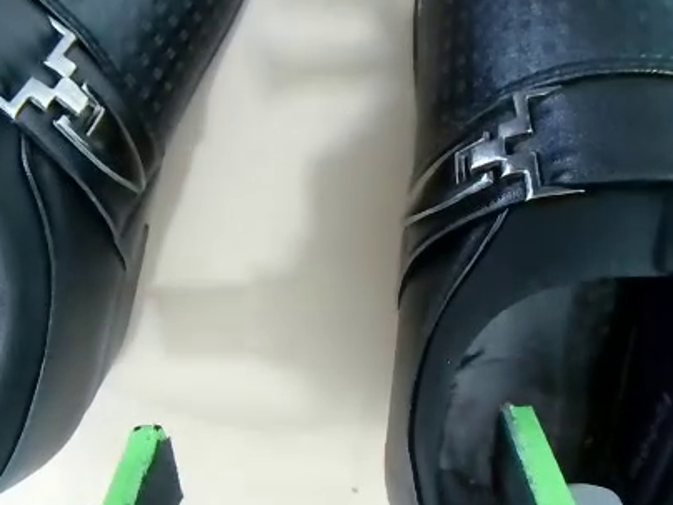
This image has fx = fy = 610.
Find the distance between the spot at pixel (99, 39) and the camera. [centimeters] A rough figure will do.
I'd say 13 centimeters.
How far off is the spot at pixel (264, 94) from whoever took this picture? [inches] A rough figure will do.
Estimated at 7 inches.
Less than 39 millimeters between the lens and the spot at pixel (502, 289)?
No.
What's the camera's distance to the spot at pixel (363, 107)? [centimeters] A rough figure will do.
Approximately 18 centimeters.
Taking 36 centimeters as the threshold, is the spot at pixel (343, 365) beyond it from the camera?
No.
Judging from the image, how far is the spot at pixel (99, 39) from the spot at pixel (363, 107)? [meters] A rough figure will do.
Around 0.08 meters, point to point.
